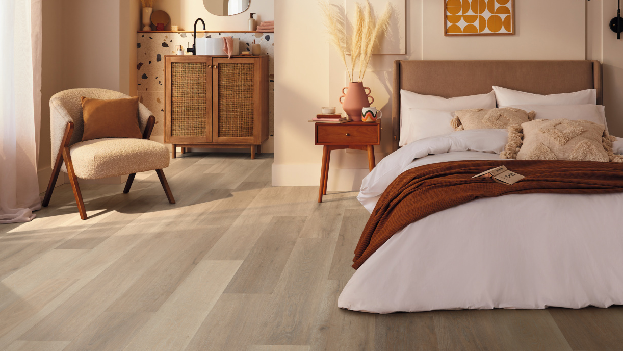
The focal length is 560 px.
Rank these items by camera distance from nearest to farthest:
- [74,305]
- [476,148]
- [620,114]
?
1. [74,305]
2. [476,148]
3. [620,114]

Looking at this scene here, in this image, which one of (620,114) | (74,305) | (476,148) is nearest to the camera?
(74,305)

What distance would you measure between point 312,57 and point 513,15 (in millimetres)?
1576

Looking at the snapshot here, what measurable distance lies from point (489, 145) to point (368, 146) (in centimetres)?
110

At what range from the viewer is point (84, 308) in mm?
2151

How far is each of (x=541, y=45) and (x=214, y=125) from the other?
3.32 meters

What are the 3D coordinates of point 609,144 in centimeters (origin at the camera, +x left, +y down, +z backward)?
(-166, -17, -314)

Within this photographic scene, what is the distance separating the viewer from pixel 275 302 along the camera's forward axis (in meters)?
2.22

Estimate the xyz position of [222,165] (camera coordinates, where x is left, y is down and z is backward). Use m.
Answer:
(0.92, -0.11, -5.73)

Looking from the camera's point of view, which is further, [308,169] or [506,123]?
[308,169]

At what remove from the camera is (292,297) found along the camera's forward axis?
2288 millimetres

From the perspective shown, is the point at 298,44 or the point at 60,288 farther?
the point at 298,44

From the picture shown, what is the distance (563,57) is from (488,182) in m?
2.42

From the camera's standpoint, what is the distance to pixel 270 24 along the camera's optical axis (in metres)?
6.14

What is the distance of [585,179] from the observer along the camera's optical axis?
2325 millimetres

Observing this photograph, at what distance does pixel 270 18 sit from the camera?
20.7 feet

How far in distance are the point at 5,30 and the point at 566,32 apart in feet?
13.1

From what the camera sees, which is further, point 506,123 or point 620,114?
point 620,114

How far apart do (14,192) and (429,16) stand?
10.7 feet

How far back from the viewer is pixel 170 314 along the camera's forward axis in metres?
2.10

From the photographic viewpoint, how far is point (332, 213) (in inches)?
147

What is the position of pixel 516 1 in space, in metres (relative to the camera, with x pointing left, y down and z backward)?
(-1.57, -1.33, -4.29)

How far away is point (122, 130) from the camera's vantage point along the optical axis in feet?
13.1
